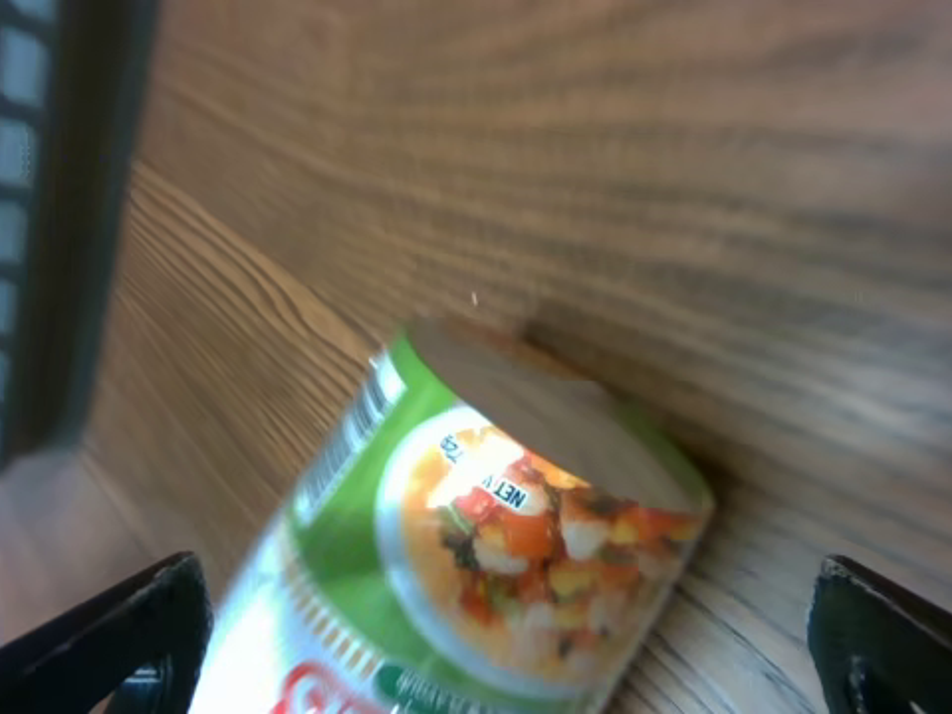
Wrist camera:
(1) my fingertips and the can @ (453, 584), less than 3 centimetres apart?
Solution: Yep.
